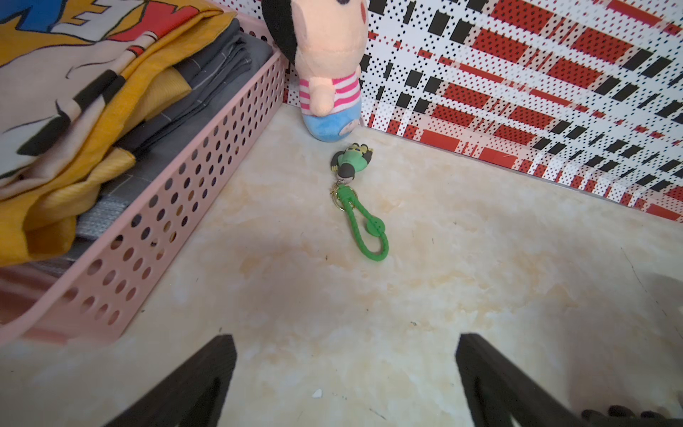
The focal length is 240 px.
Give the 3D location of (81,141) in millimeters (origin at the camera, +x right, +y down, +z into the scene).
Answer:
(-163, -40, 148)

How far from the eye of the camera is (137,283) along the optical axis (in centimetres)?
16.6

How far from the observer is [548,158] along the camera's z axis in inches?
17.44

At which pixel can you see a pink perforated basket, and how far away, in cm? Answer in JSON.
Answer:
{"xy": [176, 207], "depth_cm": 18.0}

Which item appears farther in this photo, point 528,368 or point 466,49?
point 466,49

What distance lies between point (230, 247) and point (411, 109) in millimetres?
335

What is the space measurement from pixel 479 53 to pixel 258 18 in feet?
0.975

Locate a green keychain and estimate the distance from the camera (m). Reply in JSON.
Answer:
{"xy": [363, 221], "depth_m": 0.274}

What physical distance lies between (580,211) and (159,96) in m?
0.576

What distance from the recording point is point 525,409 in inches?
2.47

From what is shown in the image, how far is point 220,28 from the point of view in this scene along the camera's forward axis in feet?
0.798

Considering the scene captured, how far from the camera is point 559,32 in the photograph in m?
0.296

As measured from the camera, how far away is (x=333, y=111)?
27.8 centimetres

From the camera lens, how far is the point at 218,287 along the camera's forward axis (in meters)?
0.201

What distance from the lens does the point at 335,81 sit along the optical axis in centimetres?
26.7

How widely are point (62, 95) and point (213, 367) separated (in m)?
0.199

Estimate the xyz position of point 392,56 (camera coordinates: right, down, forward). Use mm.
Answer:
(67, -204, 338)

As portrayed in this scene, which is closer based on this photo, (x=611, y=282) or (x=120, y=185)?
(x=120, y=185)

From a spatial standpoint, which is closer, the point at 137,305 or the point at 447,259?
the point at 137,305
